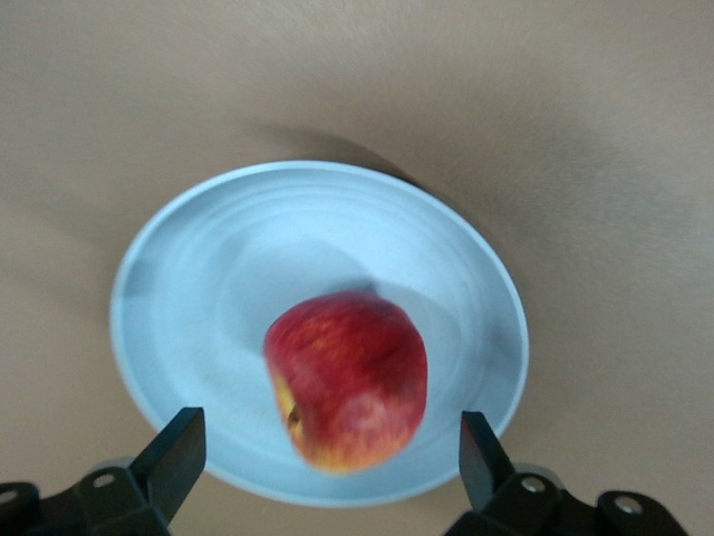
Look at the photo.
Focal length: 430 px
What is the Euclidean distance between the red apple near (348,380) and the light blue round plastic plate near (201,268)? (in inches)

3.9 in

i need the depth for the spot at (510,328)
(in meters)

0.201 m

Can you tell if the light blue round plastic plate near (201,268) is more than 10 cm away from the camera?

yes

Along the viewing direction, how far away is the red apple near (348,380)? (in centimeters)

15.7 cm

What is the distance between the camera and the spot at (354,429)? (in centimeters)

15.9 cm

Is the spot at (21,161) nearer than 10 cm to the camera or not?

no

